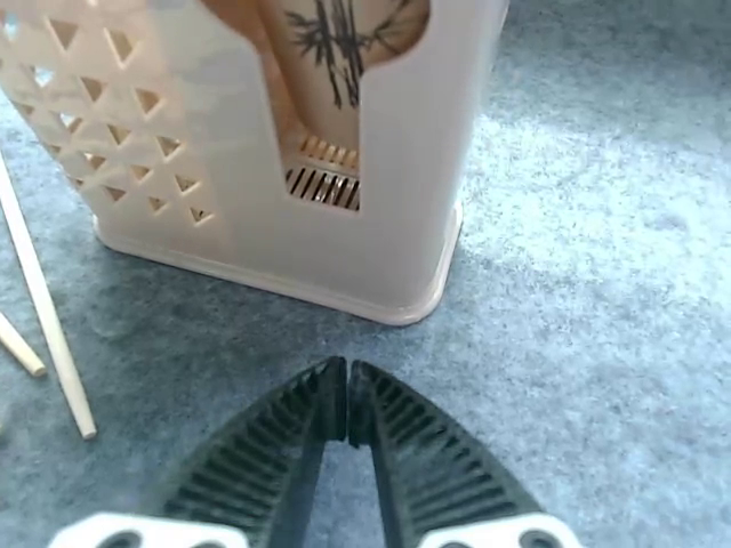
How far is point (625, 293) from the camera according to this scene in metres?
0.199

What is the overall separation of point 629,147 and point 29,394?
0.872 feet

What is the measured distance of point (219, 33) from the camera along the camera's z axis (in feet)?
0.352

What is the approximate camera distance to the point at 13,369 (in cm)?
17.4

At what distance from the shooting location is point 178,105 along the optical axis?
0.423ft

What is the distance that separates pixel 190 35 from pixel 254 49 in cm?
1.4

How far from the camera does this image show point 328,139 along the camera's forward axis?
0.134 m

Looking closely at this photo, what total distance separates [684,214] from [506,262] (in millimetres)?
85

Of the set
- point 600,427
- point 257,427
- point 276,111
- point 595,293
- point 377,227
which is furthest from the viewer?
point 595,293

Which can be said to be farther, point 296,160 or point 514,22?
point 514,22

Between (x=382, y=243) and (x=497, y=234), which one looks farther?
(x=497, y=234)

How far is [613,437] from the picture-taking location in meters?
0.168

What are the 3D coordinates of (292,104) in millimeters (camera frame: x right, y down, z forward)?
(-22, -43, 130)

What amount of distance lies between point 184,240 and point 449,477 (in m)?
0.137

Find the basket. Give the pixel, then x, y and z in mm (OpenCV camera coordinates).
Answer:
(377,194), at (0, -21, 136)

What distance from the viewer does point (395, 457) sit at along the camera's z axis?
0.093 m

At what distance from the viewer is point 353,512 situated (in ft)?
0.501

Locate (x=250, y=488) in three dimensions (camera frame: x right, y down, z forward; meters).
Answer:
(-0.021, 0.035, 0.084)
